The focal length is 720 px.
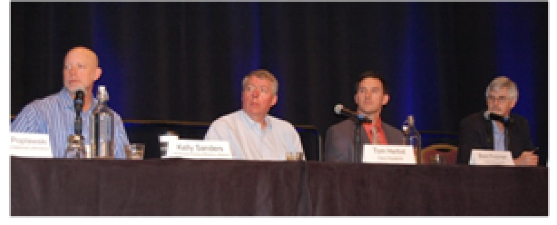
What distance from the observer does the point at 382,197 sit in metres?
2.48

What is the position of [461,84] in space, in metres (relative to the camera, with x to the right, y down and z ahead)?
(1.59, -0.24, 6.26)

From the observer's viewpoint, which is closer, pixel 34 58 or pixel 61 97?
pixel 61 97

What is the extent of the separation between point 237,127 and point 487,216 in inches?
53.1

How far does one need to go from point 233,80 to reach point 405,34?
1.62 meters

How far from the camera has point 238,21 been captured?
5746 mm

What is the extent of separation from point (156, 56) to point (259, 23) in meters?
0.91

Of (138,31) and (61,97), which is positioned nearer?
(61,97)

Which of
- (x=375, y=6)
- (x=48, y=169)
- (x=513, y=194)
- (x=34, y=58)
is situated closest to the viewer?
(x=48, y=169)

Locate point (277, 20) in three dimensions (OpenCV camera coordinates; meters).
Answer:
(-0.01, -0.75, 5.89)

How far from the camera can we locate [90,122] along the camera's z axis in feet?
8.77

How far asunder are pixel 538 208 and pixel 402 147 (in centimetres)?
55

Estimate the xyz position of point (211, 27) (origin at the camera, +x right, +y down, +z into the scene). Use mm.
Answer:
(-531, -669, 5652)

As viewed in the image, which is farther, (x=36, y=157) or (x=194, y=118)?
(x=194, y=118)

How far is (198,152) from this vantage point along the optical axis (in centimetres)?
247

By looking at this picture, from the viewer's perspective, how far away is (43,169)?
212 centimetres

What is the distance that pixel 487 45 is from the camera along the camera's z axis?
6191 millimetres

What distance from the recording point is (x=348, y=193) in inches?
95.8

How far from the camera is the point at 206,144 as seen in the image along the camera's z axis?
2.51 m

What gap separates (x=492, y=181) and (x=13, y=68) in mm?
3642

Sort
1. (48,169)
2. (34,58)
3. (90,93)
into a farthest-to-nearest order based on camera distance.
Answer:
(34,58) > (90,93) > (48,169)

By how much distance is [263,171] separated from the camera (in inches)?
93.7

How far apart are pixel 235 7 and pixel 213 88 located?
69 cm
